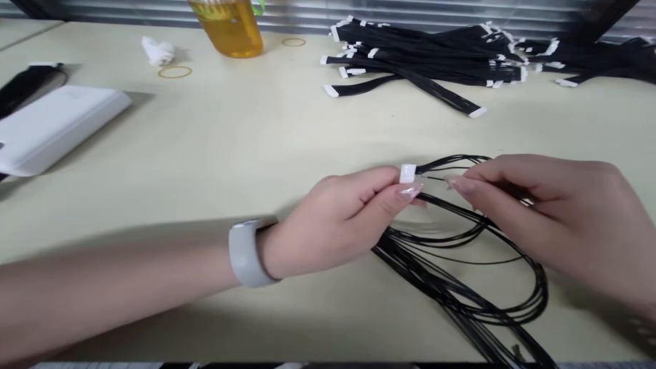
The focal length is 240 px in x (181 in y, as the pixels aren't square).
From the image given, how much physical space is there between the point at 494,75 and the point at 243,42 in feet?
1.330

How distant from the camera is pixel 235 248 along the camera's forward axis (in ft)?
0.524

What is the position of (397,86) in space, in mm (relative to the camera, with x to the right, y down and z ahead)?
(104, -194, 321)

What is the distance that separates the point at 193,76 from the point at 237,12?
0.459 ft

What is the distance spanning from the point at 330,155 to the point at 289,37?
38.7 centimetres

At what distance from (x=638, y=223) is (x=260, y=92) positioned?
0.388 metres

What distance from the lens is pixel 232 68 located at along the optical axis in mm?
371

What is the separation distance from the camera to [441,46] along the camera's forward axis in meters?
0.323

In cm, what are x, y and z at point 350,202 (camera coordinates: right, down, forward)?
(1.5, 1.4, 14.5)

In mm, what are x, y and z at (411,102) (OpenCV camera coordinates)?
(117, -152, 300)

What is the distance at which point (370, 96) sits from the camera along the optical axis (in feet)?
1.019

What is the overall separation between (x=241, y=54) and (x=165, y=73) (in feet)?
0.389

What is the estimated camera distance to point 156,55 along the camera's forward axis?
0.365m

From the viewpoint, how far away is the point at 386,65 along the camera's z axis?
326 millimetres

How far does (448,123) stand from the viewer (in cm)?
27.7

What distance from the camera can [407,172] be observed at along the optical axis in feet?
0.477

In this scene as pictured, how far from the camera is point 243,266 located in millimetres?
157
